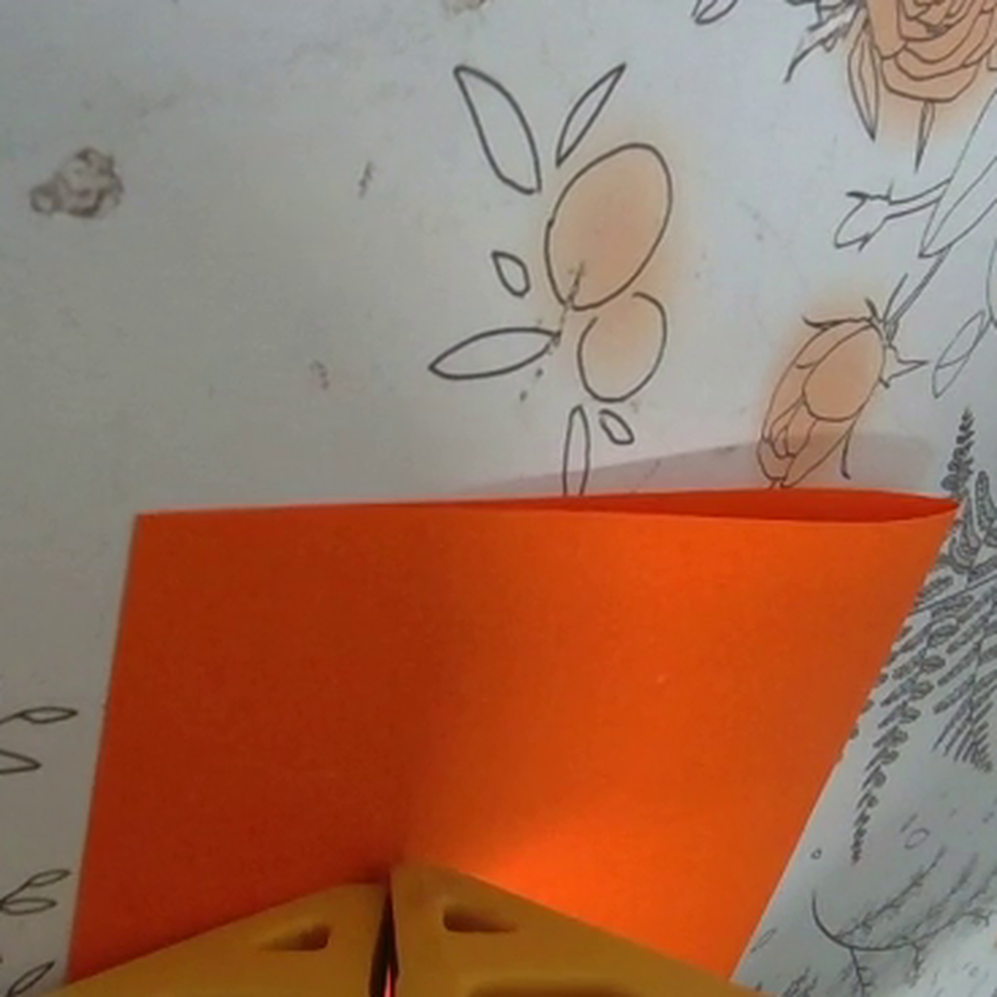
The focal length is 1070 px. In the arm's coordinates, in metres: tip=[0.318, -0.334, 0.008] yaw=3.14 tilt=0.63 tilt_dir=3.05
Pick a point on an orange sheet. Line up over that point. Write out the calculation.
Orange sheet: pixel (507, 703)
Spot straight below the gripper: (377, 919)
Offset right in the image ≈ 0.012 m
Offset up in the image ≈ 0.020 m
Image right, in the arm's axes = (cos(yaw), sin(yaw)) = (cos(3.14), sin(3.14)) = (-1.000, 0.002)
Image up, in the arm's axes = (-sin(yaw), cos(yaw)) = (-0.002, -1.000)
Move = offset right × image right + offset up × image up = 0.012 × (-1.000, 0.002) + 0.020 × (-0.002, -1.000) = (-0.012, -0.020) m
Target = tip + move = (0.318, -0.334) + (-0.012, -0.020) = (0.306, -0.354) m
Length of the move = √((-0.012)² + (-0.020)²) = 0.023 m
Lined up before the move (within 0.02 m)? 0.023 ≥ 0.02, so no
